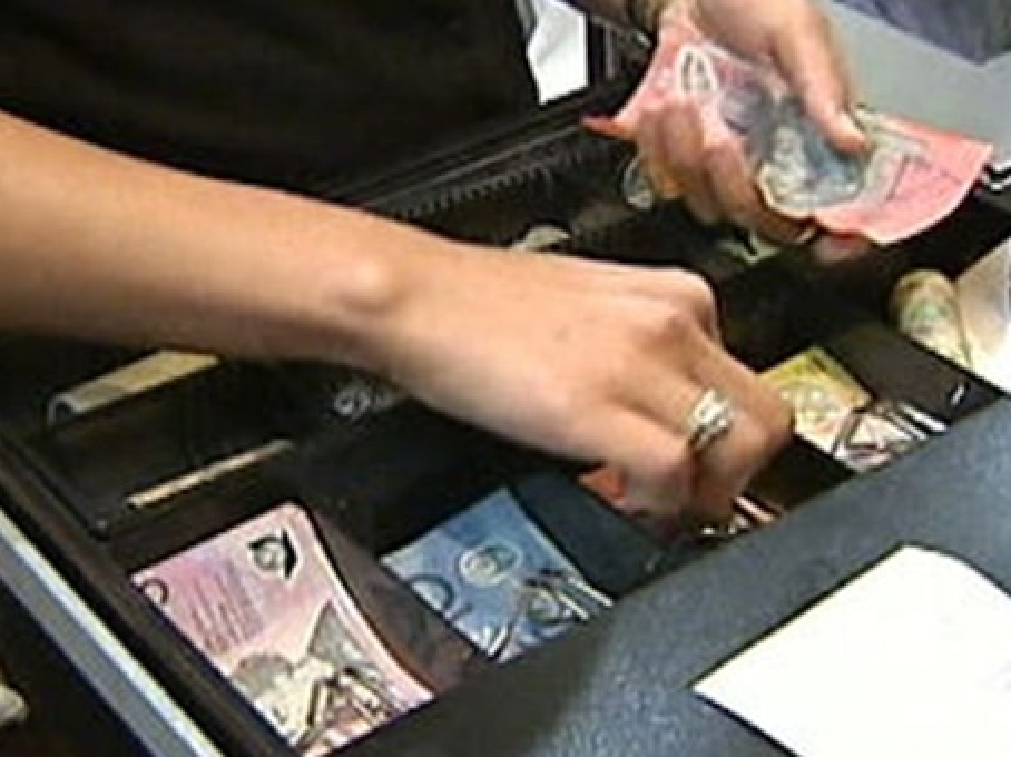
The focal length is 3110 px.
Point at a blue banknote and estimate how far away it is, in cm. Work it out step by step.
Location: (497, 577)
Endpoints: (408, 544), (593, 615)
Span in the image = sqrt((593 - 408)**2 + (615 - 544)**2) = 198 px
True span ~ 6.5 cm
Depth = focal length * true span / span in the image = 3110 * 6.5 / 198 = 102.1 cm
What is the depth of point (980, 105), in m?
1.239
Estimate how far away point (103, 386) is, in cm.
105.1
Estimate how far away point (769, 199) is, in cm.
111.3
